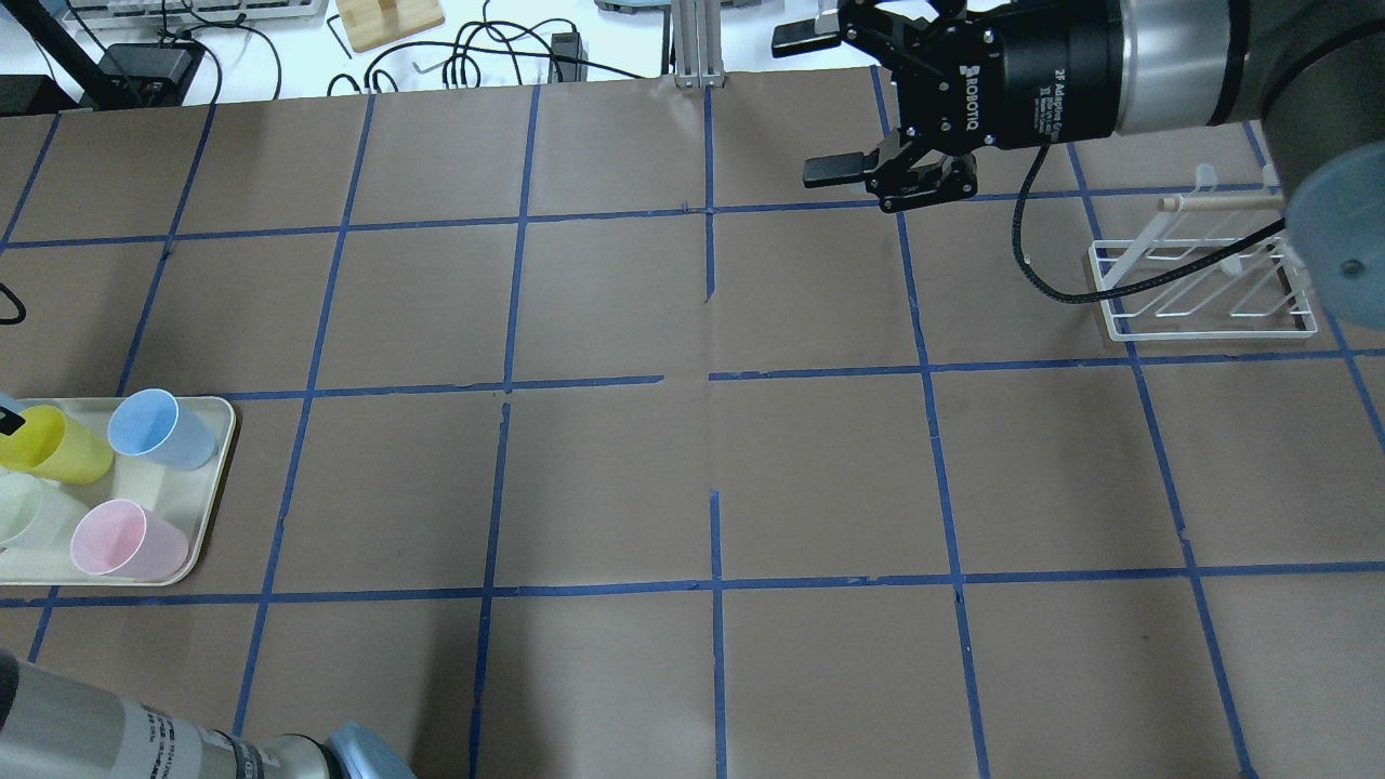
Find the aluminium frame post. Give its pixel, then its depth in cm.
(697, 34), 98.8 cm
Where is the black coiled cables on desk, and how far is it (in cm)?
(555, 39), 121.4 cm
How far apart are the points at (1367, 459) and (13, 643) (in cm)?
144.7
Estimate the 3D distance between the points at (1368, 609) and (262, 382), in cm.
121.7
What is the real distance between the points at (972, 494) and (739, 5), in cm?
87.6
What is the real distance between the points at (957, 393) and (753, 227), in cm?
32.4
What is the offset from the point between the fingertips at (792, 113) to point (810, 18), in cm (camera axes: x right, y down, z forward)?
0.3, -3.2, -5.0
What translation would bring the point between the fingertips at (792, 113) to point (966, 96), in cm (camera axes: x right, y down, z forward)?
9.0, 0.6, -4.2
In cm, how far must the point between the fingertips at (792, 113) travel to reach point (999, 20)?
12.1
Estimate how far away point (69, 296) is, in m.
0.985
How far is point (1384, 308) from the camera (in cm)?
30.1
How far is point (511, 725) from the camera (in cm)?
74.0
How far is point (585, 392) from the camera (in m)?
0.882
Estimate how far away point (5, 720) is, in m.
0.353
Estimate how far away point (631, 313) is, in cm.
92.8
